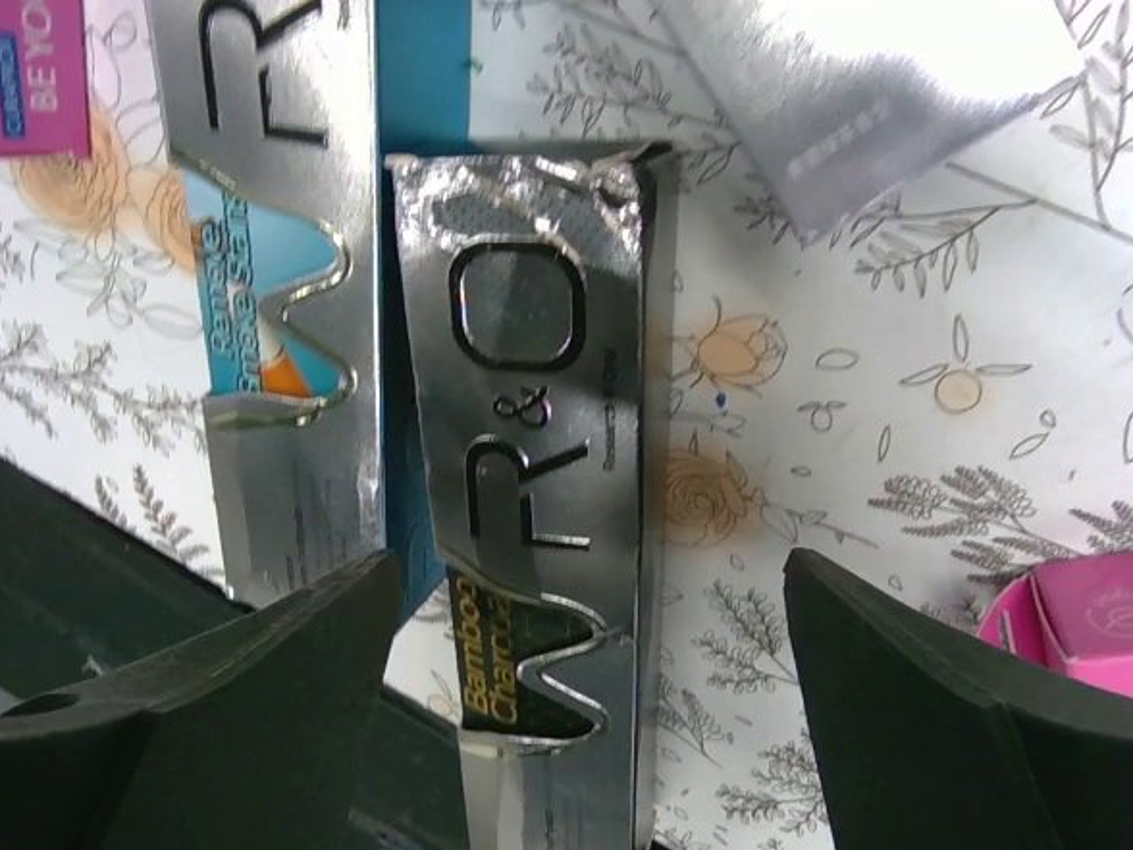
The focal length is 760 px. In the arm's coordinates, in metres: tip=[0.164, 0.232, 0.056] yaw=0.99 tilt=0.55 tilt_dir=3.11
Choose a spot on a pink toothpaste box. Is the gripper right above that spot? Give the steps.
Pink toothpaste box: at (31, 39)
Spot straight below the gripper: (593, 561)
Error right in the image ≈ -0.143 m
Error up in the image ≈ 0.100 m
Image right, in the arm's axes = (cos(yaw), sin(yaw)) = (cos(0.99), sin(0.99)) = (0.549, 0.836)
Image up, in the arm's axes = (-sin(yaw), cos(yaw)) = (-0.836, 0.549)
Move = error right × image right + error up × image up = -0.143 × (0.549, 0.836) + 0.100 × (-0.836, 0.549) = (-0.162, -0.065) m
Target = tip + move = (0.164, 0.232) + (-0.162, -0.065) = (0.002, 0.167) m
Length of the move = √((-0.162)² + (-0.065)²) = 0.175 m
Lined up (within 0.02 m)? 0.175 ≥ 0.02, so no
